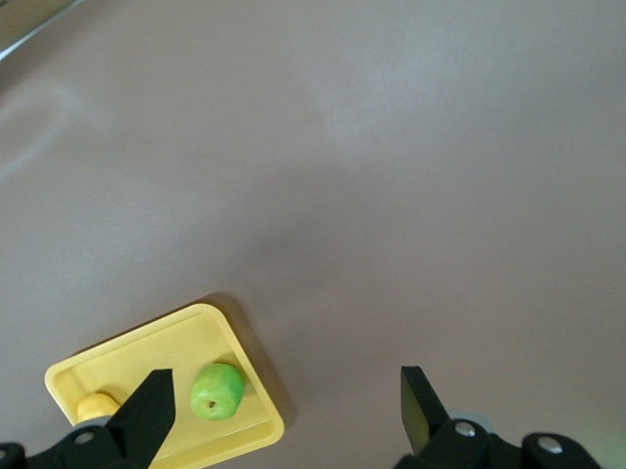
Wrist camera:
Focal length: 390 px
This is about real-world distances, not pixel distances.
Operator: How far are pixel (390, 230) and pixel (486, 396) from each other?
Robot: ~0.310 m
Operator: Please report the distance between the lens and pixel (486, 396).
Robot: ~0.596 m
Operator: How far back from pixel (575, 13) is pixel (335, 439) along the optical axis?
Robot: ~0.177 m
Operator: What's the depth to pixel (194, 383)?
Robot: ~0.567 m
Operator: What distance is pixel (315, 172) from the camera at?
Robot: ~0.535 m
